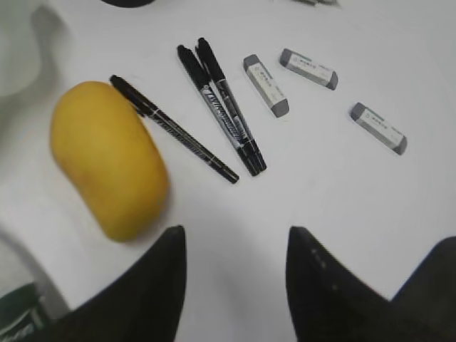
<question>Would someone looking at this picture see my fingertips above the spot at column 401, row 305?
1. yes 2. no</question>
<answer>1</answer>
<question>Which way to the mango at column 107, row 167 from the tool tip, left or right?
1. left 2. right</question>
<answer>1</answer>
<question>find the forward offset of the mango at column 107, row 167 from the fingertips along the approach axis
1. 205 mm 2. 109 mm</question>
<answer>2</answer>
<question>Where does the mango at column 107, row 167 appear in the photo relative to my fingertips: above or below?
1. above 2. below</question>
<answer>1</answer>
